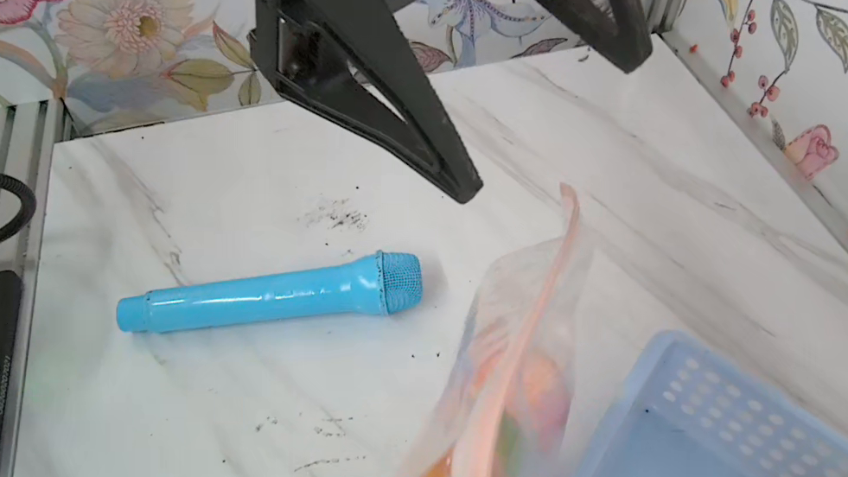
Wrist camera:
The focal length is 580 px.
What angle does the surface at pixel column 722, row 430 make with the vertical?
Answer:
6°
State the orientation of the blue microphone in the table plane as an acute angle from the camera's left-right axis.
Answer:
3°
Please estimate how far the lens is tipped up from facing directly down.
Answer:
39°
